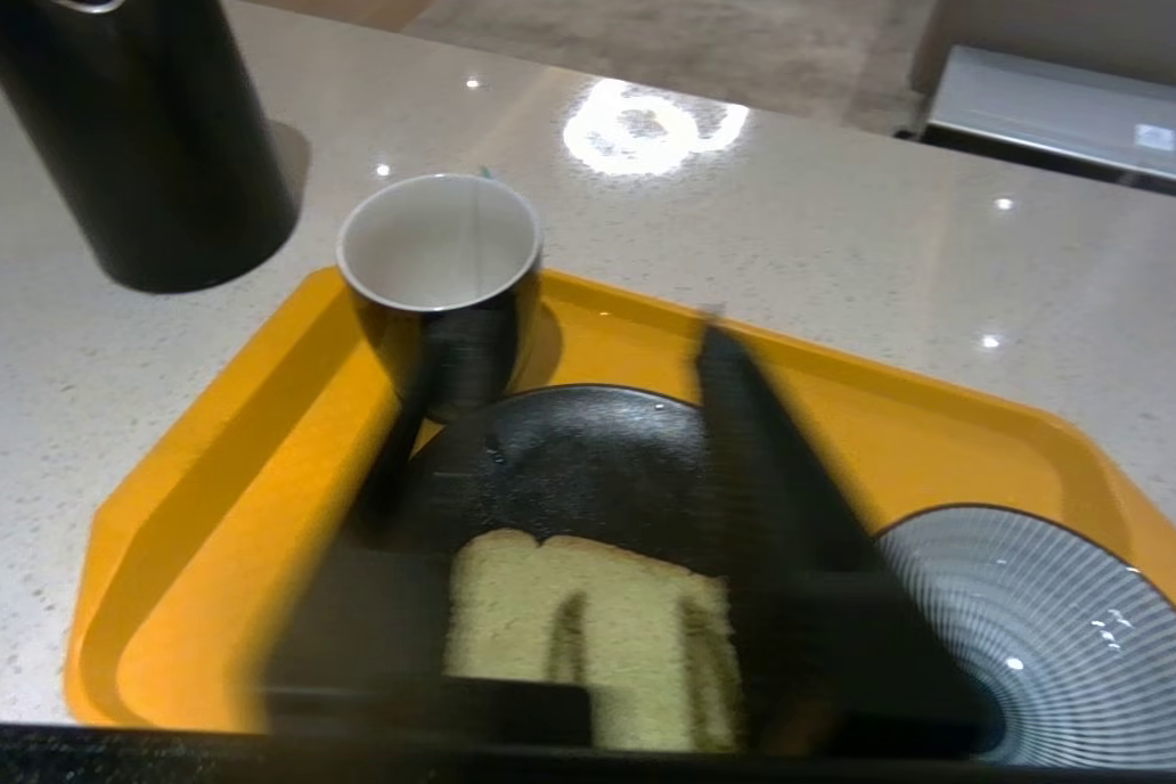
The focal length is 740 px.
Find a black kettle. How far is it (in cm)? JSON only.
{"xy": [128, 124], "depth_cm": 37.2}
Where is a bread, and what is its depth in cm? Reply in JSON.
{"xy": [582, 636], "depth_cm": 28.0}
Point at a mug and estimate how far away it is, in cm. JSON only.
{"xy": [444, 283], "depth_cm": 37.1}
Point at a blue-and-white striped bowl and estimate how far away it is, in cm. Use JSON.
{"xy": [1061, 636], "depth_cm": 26.5}
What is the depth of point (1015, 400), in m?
0.38
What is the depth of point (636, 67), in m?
2.20
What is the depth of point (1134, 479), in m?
0.35
